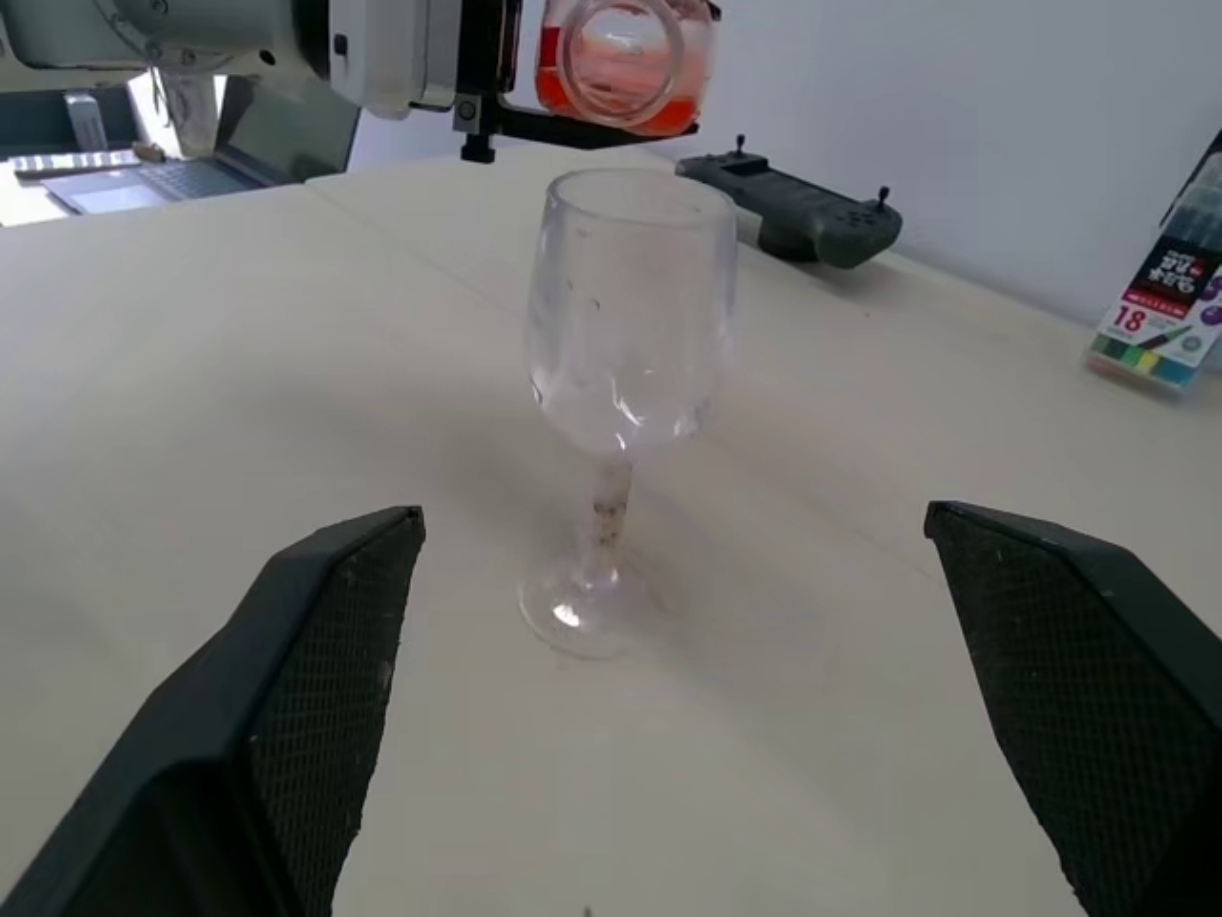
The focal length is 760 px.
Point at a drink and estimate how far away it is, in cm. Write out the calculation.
Pixel: (615, 83)
Opposite edges: (535, 68), (709, 68)
Size in pixels = 709 − 535 = 174 px
Physical size ≈ 5.6 cm
Distance from the camera = focal length × physical size / size in pixels = 760 × 5.6 / 174 = 24.5 cm
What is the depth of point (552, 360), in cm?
23.9
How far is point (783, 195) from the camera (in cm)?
63.8
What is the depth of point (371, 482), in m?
0.369
